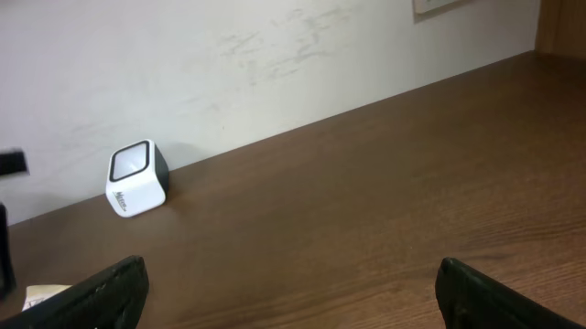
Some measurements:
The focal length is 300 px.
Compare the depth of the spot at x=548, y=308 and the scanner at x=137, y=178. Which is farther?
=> scanner at x=137, y=178
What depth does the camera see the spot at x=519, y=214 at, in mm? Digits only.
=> 288
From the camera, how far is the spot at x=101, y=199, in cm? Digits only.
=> 62.8
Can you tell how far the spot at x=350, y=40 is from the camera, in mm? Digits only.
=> 557
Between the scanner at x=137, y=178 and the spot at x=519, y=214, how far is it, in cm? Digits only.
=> 52.7
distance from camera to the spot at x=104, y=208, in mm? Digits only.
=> 582
